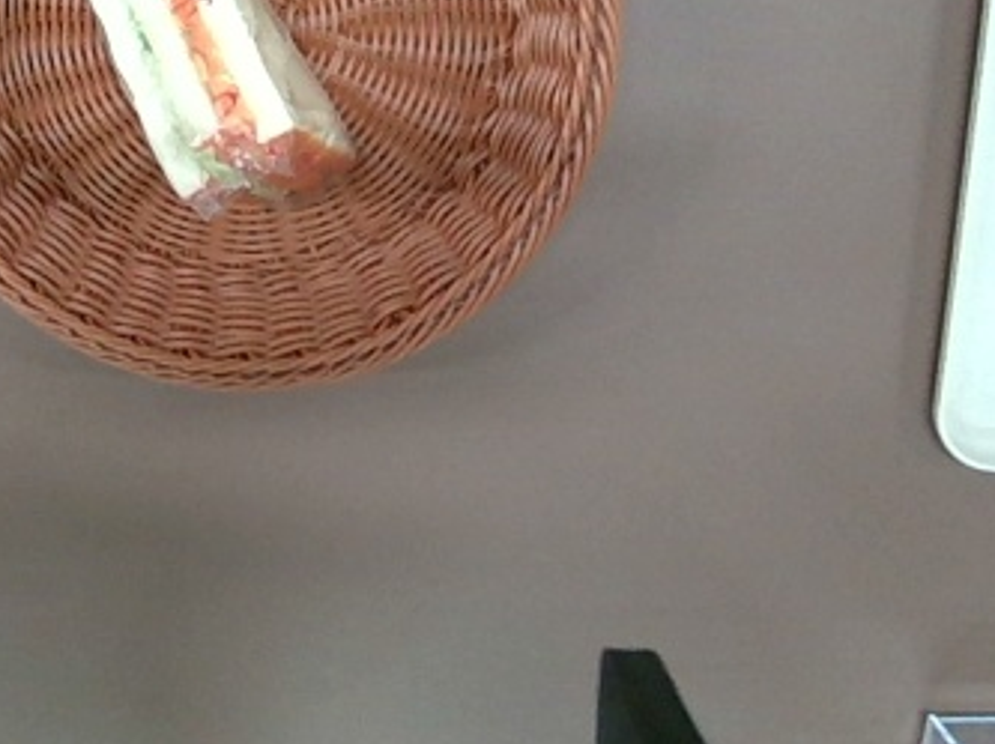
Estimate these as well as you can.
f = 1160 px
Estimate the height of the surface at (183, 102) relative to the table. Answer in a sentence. Its height is 11.7cm.
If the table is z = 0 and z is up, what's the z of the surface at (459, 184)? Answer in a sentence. Its height is 2.0cm.
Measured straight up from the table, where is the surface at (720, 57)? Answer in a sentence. It's 0.0cm up.
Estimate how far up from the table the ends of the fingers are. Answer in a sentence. I'd estimate 36.8cm.
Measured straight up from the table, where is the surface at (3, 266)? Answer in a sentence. Its height is 5.6cm.
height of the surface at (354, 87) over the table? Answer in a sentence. It's 1.8cm up.
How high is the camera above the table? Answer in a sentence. It's 50.6cm up.
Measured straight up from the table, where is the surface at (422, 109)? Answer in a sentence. It's 1.6cm up.
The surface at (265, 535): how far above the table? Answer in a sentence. Its height is 0.0cm.
